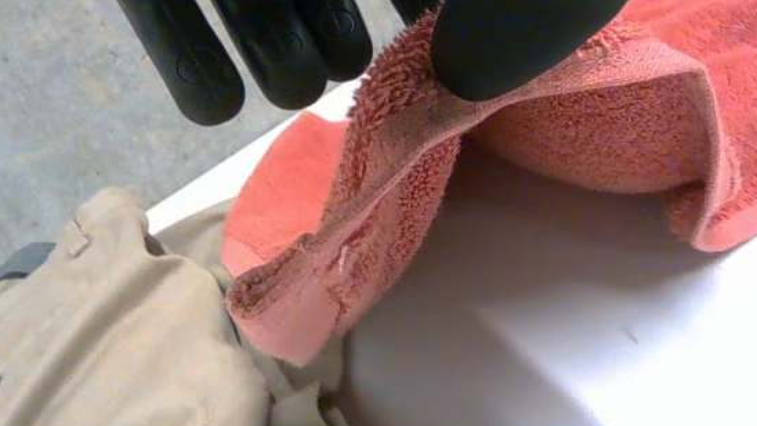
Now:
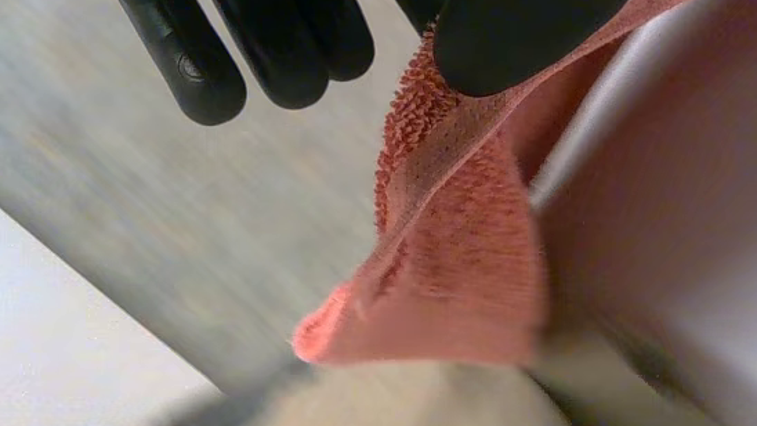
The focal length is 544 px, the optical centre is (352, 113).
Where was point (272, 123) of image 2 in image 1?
[72, 35]
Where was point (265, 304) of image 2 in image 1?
[13, 220]
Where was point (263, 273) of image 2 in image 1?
[19, 186]
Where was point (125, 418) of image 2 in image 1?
out of view
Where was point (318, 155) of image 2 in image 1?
[113, 80]
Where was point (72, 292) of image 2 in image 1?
out of view
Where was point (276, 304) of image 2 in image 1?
[26, 222]
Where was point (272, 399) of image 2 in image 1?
out of view
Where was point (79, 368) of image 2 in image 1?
out of view
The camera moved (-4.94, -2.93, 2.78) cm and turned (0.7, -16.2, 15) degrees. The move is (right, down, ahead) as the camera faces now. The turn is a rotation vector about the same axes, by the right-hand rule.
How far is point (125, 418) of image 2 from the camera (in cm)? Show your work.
Match in image 1: out of view, so can't triangulate
Depth ≈ 51.6 cm
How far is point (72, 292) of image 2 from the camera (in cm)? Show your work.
Match in image 1: out of view, so can't triangulate
Depth ≈ 57.4 cm
